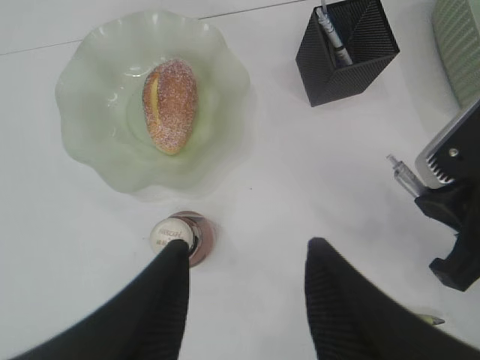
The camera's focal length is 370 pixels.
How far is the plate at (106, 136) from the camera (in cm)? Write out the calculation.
Physical size: about 20.9 cm
Opposite edges: (58, 105), (244, 97)
Size in pixels = sqrt((244 - 58)^2 + (105 - 97)^2) = 186 px
Depth = focal length * physical size / size in pixels = 370 * 20.9 / 186 = 41.6 cm
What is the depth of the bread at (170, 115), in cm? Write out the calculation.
Physical size: about 10.9 cm
Opposite edges: (170, 61), (170, 154)
Size in pixels = 154 - 61 = 93 px
Depth = focal length * physical size / size in pixels = 370 * 10.9 / 93 = 43.4 cm
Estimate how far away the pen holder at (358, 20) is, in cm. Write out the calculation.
Physical size: about 12.4 cm
Opposite edges: (297, 63), (392, 33)
Size in pixels = sqrt((392 - 297)^2 + (63 - 33)^2) = 100 px
Depth = focal length * physical size / size in pixels = 370 * 12.4 / 100 = 45.9 cm
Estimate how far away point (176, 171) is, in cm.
44.4
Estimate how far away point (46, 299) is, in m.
0.432
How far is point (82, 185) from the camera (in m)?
0.458
